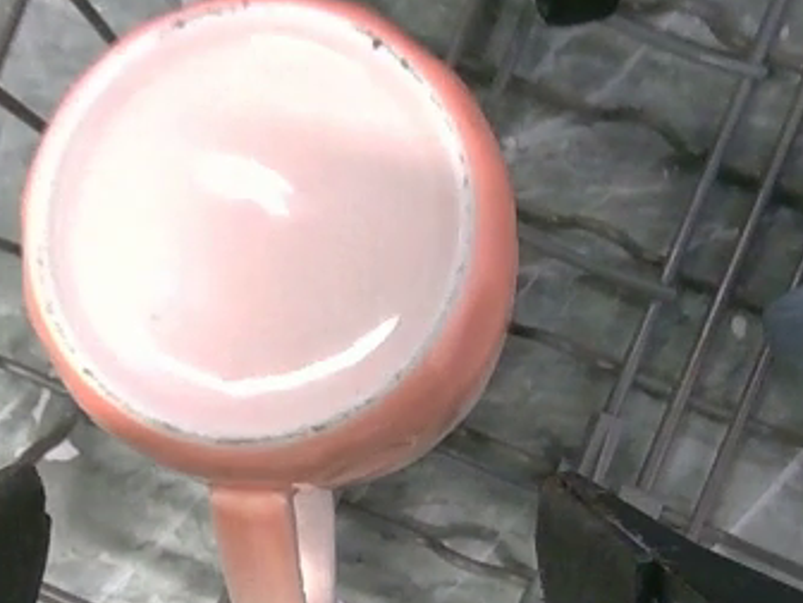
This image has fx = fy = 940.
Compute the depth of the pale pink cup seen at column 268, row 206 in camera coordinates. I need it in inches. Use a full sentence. In camera coordinates, the pale pink cup seen at column 268, row 206 has a depth of 5.7 in.
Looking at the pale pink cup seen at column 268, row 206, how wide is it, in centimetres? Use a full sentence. To fit around the pale pink cup seen at column 268, row 206, the fingers should spread 7.6 cm.
